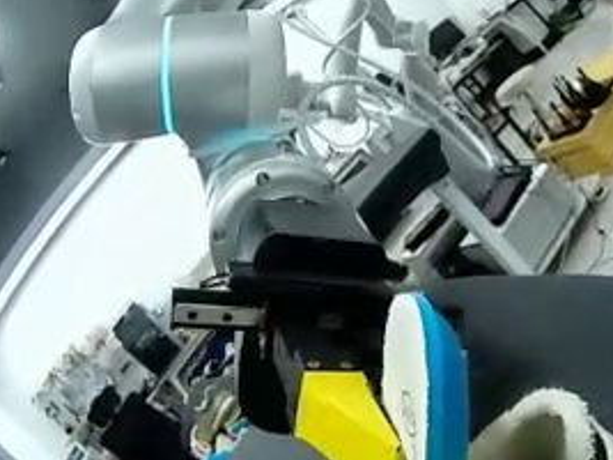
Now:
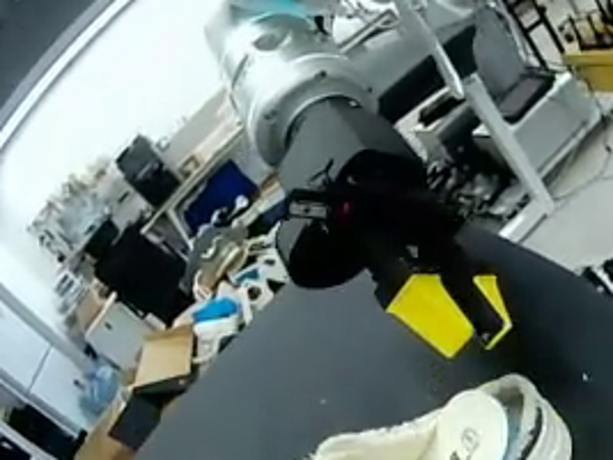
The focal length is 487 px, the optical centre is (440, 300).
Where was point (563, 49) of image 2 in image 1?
[535, 146]
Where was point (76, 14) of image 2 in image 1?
[59, 181]
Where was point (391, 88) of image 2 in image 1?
[364, 202]
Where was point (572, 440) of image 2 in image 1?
out of view
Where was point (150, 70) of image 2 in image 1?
[137, 236]
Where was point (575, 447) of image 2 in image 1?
out of view
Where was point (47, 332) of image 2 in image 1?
out of view
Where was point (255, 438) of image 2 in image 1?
out of view
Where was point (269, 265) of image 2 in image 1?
hidden
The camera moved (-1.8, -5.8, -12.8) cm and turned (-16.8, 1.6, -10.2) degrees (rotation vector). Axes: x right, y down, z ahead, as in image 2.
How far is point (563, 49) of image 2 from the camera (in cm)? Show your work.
Match in image 1: (535, 146)
Lens distortion: too large to triangulate
Depth by eye: about 214.9 cm
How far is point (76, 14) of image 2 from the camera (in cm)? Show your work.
Match in image 1: (59, 181)
Lens distortion: too large to triangulate
Depth by eye: about 282.0 cm
